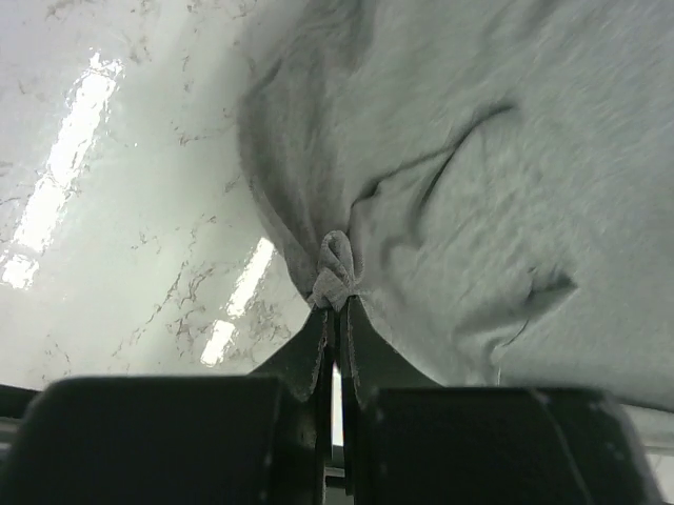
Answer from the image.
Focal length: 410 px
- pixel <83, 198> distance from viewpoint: 19.0 cm.
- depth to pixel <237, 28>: 19.2 cm.
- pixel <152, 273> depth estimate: 21.4 cm.
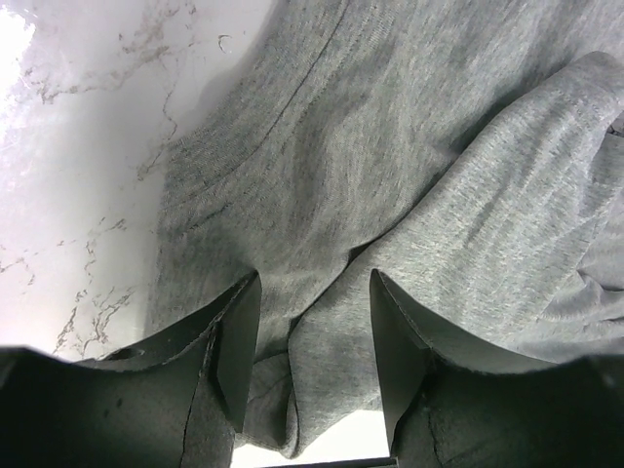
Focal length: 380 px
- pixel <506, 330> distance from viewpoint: 24.7 cm.
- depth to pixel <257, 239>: 14.6 cm.
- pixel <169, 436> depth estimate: 6.2 cm.
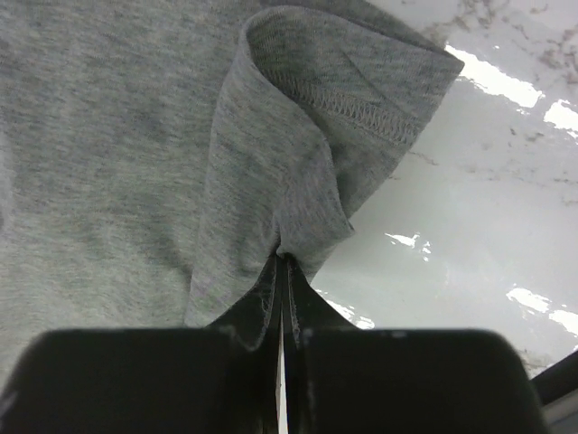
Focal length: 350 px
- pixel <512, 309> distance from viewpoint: 13.8 cm.
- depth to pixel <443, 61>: 10.0 cm.
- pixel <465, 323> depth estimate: 14.6 cm.
